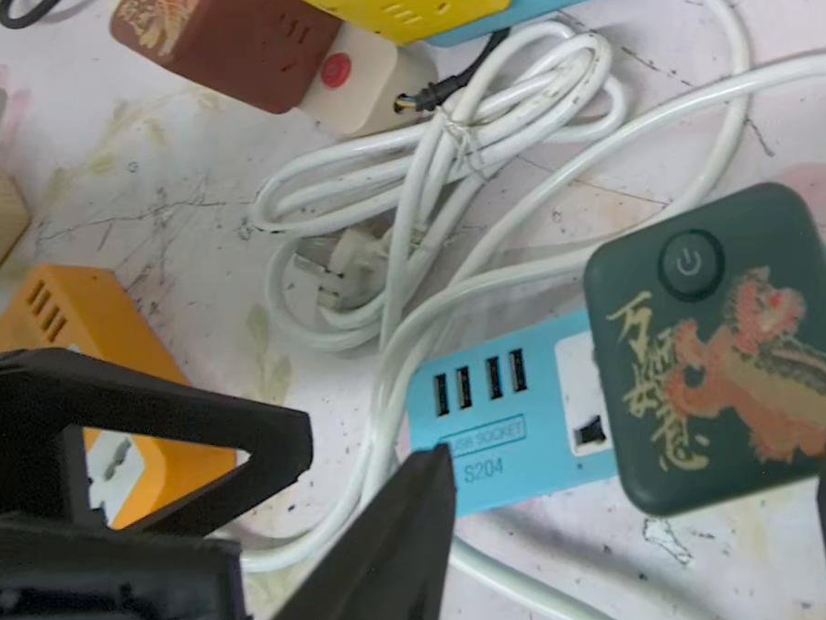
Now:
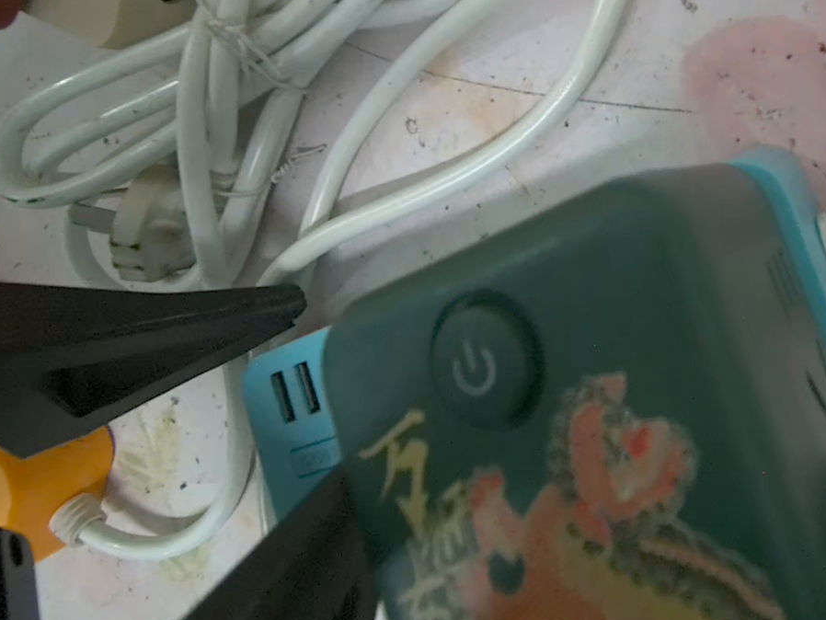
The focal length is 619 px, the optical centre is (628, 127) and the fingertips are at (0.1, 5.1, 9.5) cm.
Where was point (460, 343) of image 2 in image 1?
[681, 249]
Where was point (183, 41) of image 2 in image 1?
[420, 134]
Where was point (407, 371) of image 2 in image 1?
[645, 268]
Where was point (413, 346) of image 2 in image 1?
[645, 256]
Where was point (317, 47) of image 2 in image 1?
[511, 149]
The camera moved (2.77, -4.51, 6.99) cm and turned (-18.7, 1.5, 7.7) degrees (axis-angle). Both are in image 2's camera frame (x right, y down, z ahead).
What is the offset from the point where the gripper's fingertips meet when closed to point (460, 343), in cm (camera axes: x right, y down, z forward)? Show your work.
In image 1: (681, 249)
Lens distortion: small
With the camera's turn undone = (681, 249) rotated by (18.7, -1.5, -7.7) degrees = (666, 38)
Shift in y = 38 - 343 = -305 px
Pixels from centre = 38 - 127 = -89 px
Depth = (focal length * move down - pixels from centre * move ahead) / shift = (619 * (-4.51) - (-89) * 6.99) / (-305) = (-2791.69 - (-622.11)) / (-305) = -2169.58 / (-305) = 7.1 cm
Right of the camera ~ -1.9 cm
Down from the camera ~ 2.3 cm
Offset = (right, down, depth) - fingertips = (-1.9, 2.3, 7.1) - (0.1, 5.1, 9.5) = (-2.0, -2.8, -2.4) cm
Would the fingertips close on that exact spot? no
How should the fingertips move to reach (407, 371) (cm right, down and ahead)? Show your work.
In image 1: (645, 268)
Lens distortion: small
With the camera's turn undone = (645, 268) rotated by (18.7, -1.5, -7.7) degrees = (633, 62)
Shift in y = 62 - 371 = -309 px
Pixels from centre = 62 - 127 = -65 px
Depth = (focal length * move down - pixels from centre * move ahead) / shift = (619 * (-4.51) - (-65) * 6.99) / (-309) = (-2791.69 - (-454.35)) / (-309) = -2337.34 / (-309) = 7.6 cm
Right of the camera ~ -2.7 cm
Down from the camera ~ 2.8 cm
Offset = (right, down, depth) - fingertips = (-2.7, 2.8, 7.6) - (0.1, 5.1, 9.5) = (-2.8, -2.3, -1.9) cm
Would the fingertips close on that exact spot? no
